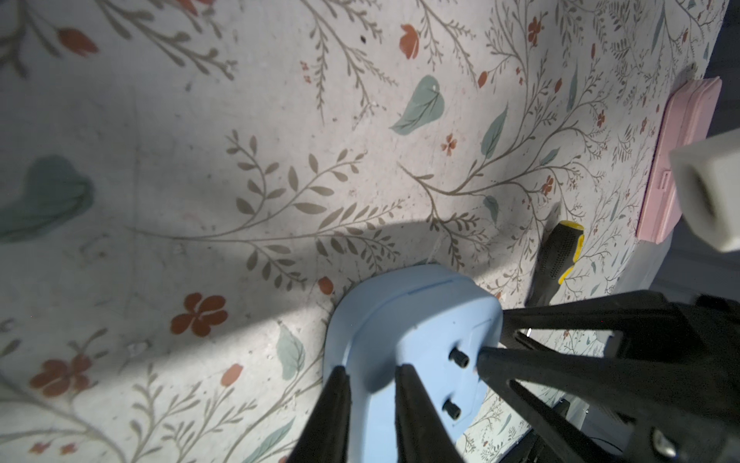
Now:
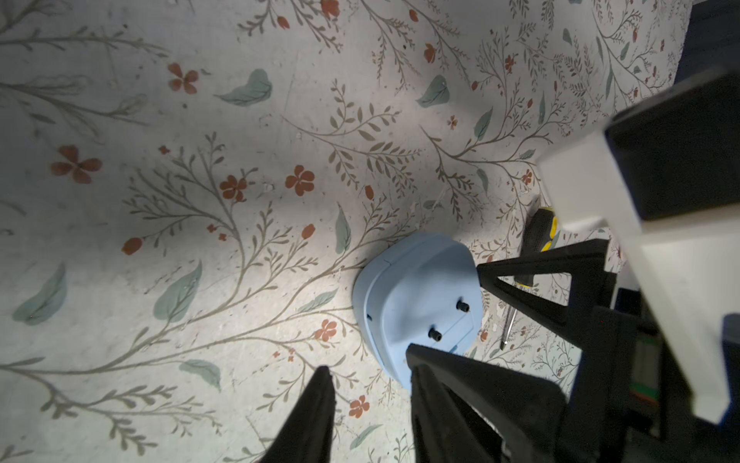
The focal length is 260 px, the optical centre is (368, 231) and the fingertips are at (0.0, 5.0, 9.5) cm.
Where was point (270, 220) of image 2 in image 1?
[157, 389]
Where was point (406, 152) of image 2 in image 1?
[379, 210]
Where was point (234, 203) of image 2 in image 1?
[73, 396]
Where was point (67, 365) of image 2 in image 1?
out of view
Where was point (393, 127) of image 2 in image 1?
[355, 181]
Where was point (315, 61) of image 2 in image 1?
[182, 109]
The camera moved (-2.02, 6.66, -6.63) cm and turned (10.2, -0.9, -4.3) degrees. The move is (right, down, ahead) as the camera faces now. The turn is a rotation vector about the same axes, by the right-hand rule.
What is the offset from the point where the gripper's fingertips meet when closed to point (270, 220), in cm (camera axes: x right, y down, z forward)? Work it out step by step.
Same point in image 1: (157, 389)
Lens distortion: small
Corrected for the turn = (157, 389) rotated by (-10.2, 0.9, 4.3) degrees = (122, 439)
Parallax in y = 439 - 220 = 219 px
Pixels from centre = 439 - 231 = 208 px
Depth = (focal length * move down - pixels from centre * move ahead) / parallax = (260 * 6.66 - 208 * (-6.63)) / 219 = (1731.6 - (-1379.04)) / 219 = 3110.64 / 219 = 14.2 cm
Right of the camera = (x - centre x) * depth / focal length = (270 - 368) * 14.2 / 260 = -5.4 cm
Down from the camera = (y - centre y) * depth / focal length = (220 - 231) * 14.2 / 260 = -0.6 cm
Offset = (right, down, depth) - fingertips = (-5.4, -0.6, 14.2) - (0.0, 5.0, 9.5) = (-5.4, -5.6, 4.7) cm
Would closing now pinch that exact spot? no
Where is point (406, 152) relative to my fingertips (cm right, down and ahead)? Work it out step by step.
Same point in image 1: (379, 210)
Lens distortion: small
Corrected for the turn = (379, 210) rotated by (-10.2, 0.9, 4.3) degrees = (383, 257)
Parallax in y = 257 - 152 = 105 px
Pixels from centre = 257 - 231 = 26 px
Depth = (focal length * move down - pixels from centre * move ahead) / parallax = (260 * 6.66 - 26 * (-6.63)) / 105 = (1731.6 - (-172.38)) / 105 = 1903.98 / 105 = 18.1 cm
Right of the camera ≈ 2.6 cm
Down from the camera ≈ -5.2 cm
Offset = (right, down, depth) - fingertips = (2.6, -5.2, 18.1) - (0.0, 5.0, 9.5) = (2.6, -10.2, 8.6) cm
Would closing now pinch that exact spot? no
